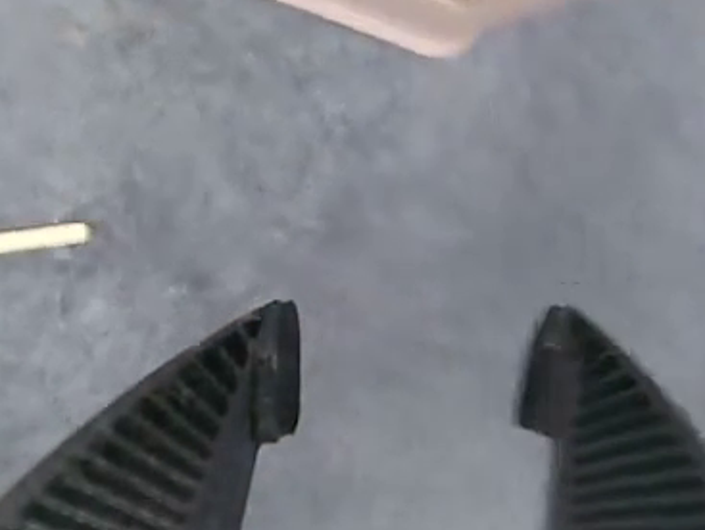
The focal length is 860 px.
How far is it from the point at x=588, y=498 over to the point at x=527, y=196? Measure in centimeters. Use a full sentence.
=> The straight-line distance between the point at x=588, y=498 and the point at x=527, y=196 is 22.5 centimeters.
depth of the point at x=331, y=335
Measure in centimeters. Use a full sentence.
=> From where the picture was taken, the point at x=331, y=335 is about 29.5 centimeters away.
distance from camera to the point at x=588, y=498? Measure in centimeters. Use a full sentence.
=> The z-distance from the camera to the point at x=588, y=498 is 9.3 centimeters.
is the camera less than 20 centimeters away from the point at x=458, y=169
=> Nope.
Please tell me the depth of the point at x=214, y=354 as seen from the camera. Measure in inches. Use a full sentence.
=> Along the camera's viewing axis, the point at x=214, y=354 is 4.7 inches out.
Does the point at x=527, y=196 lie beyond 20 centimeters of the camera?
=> Yep.
